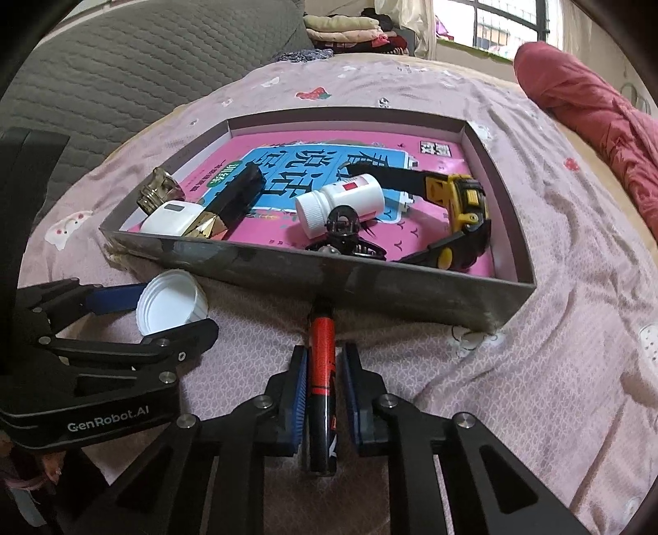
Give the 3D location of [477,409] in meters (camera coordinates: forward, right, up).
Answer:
(0.083, 0.063, -0.051)

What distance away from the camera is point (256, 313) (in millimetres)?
135

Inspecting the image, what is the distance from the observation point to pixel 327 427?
88 mm

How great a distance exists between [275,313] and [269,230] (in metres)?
0.056

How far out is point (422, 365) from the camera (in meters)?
0.104

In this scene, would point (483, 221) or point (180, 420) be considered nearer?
point (180, 420)

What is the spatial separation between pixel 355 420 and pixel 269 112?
33.0cm

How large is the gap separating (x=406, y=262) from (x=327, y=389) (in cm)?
6.1

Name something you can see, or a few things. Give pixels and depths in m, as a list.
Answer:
- lid (173, 305): 0.136 m

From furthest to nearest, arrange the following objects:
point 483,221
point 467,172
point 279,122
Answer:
1. point 279,122
2. point 467,172
3. point 483,221

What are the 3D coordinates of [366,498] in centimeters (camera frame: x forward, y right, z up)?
(7.5, 1.6, -8.4)

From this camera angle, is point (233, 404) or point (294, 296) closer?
point (233, 404)

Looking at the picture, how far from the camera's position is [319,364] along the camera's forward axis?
0.101m

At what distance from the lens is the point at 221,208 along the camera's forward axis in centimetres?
14.4

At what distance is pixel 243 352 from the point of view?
0.410ft

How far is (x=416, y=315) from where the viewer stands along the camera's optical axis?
110 mm

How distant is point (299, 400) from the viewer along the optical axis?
82 mm

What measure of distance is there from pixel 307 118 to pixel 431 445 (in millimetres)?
318
